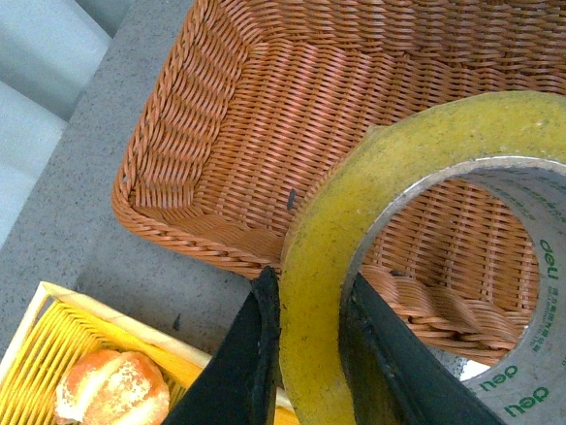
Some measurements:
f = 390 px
Between point (371, 337) and point (4, 408), the one that comes first in depth is point (371, 337).
Between point (25, 59) and point (224, 293), the one that comes first in depth is point (224, 293).
Between point (428, 323) and point (138, 215), the one that comes first in depth is point (428, 323).
The range from the camera to point (85, 63) is 413 mm.
From point (224, 293) to point (138, 215) it is 89 mm.
